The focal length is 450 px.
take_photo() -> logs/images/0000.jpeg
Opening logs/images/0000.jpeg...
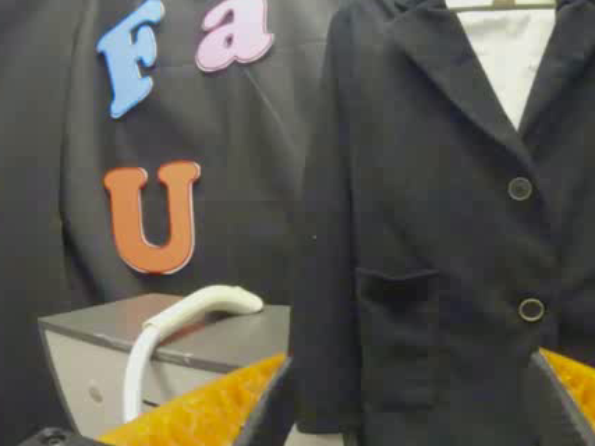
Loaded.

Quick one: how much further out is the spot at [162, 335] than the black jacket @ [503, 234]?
19.2cm.

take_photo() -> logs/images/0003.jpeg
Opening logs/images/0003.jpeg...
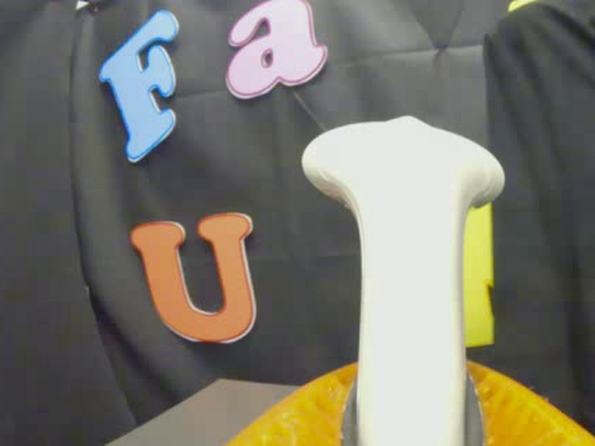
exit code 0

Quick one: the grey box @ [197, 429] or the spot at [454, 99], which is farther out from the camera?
The spot at [454, 99].

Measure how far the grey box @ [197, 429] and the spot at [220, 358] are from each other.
36.8cm.

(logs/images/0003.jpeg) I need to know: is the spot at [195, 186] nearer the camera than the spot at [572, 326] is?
No.

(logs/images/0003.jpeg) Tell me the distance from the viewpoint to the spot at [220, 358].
90.6cm.

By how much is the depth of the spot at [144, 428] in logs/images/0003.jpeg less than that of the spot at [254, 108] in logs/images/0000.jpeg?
46.6cm.

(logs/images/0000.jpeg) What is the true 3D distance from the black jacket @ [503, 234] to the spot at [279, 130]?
69.6cm.

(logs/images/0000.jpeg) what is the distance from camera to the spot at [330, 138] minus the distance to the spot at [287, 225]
-51.9cm.

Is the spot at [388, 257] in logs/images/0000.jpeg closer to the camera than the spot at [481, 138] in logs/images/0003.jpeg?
Yes.

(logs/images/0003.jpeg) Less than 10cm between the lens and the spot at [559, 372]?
No.

